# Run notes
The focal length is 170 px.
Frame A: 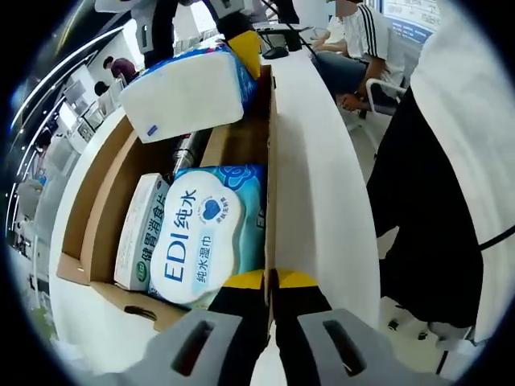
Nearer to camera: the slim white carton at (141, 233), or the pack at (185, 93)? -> the pack
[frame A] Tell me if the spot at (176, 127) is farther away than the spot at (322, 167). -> nope
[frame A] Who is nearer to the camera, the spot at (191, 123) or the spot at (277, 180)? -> the spot at (191, 123)
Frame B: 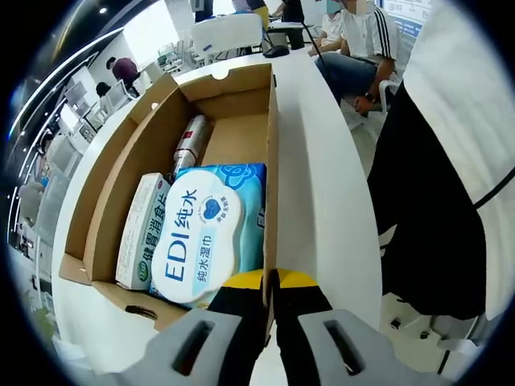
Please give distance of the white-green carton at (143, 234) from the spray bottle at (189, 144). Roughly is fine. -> 14 cm
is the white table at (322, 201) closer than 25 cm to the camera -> yep
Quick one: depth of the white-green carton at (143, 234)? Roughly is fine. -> 12 cm
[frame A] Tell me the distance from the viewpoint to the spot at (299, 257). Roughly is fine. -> 16 cm
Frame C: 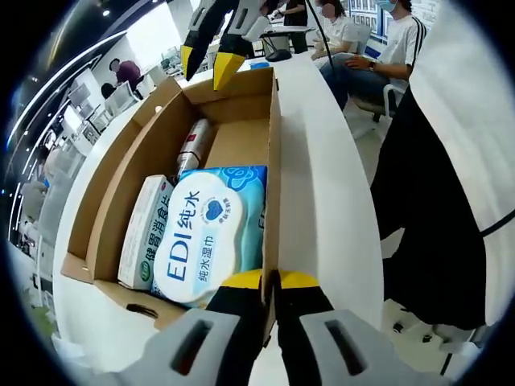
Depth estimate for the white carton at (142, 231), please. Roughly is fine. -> 12 cm
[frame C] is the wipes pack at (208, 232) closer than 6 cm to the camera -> nope
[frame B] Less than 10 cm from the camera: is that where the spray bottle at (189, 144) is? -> nope
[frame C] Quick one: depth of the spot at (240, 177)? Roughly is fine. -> 15 cm
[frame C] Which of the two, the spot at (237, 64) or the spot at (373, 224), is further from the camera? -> the spot at (373, 224)
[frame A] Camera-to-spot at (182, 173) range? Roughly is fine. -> 16 cm
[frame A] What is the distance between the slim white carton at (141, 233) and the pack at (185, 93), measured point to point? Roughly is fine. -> 12 cm
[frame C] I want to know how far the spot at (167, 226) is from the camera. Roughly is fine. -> 13 cm
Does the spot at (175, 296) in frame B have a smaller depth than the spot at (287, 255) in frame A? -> yep
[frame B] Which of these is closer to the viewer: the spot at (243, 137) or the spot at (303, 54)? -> the spot at (243, 137)
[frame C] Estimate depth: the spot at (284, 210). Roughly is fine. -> 19 cm
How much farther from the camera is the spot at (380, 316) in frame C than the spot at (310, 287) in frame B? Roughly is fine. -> 3 cm
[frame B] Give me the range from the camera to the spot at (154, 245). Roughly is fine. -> 14 cm
